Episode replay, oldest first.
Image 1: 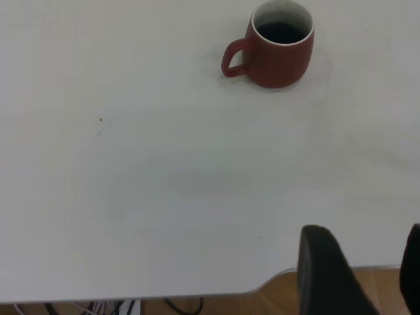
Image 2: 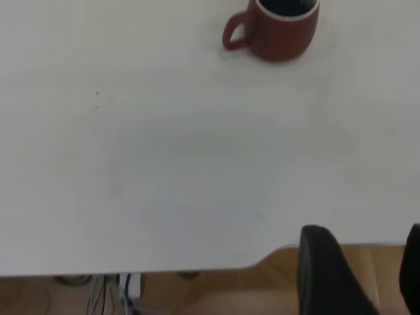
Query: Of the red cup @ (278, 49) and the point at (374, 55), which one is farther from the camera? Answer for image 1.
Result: the point at (374, 55)
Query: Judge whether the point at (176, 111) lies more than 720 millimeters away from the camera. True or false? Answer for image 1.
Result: False.
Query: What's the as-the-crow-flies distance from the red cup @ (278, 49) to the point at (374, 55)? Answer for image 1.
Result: Looks like 180 millimeters.
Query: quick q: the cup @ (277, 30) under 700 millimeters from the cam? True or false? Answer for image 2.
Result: True.
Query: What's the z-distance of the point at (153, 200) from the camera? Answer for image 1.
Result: Close to 490 millimeters.
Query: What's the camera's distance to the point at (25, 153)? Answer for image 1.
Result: Roughly 518 millimeters from the viewpoint.
